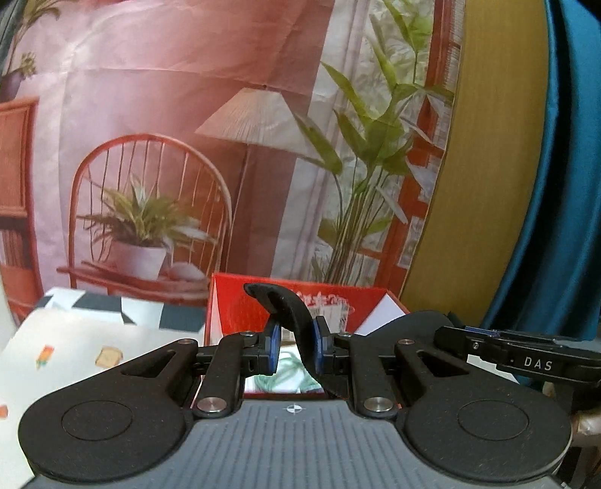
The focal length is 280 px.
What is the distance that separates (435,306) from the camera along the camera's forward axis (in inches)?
30.39

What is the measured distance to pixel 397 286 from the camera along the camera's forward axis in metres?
0.78

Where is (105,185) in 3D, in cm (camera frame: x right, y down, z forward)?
(-43.2, -13.5, 51.1)

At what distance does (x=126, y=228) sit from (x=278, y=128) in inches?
16.02

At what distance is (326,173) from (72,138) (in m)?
0.60

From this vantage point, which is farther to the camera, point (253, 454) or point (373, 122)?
point (373, 122)

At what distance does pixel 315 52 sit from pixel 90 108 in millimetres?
511

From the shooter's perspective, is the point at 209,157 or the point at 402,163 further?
the point at 402,163

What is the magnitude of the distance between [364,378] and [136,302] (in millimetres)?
551

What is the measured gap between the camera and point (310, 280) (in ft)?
2.38

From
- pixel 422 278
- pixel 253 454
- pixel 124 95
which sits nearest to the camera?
pixel 253 454

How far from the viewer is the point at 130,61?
16.80 inches

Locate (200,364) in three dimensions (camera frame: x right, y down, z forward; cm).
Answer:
(-3.5, 4.1, 8.8)

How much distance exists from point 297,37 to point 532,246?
0.78 m

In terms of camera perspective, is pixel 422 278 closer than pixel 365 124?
No

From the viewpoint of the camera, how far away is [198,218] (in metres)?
0.60

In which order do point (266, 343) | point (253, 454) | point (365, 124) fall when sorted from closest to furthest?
point (253, 454) → point (266, 343) → point (365, 124)

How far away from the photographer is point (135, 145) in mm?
500

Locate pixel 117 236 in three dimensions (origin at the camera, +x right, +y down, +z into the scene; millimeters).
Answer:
(-424, -21, 558)

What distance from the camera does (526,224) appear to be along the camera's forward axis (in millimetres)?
585

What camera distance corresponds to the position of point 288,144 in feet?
1.91

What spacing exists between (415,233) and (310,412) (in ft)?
2.47

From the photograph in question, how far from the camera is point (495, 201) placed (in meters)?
0.64
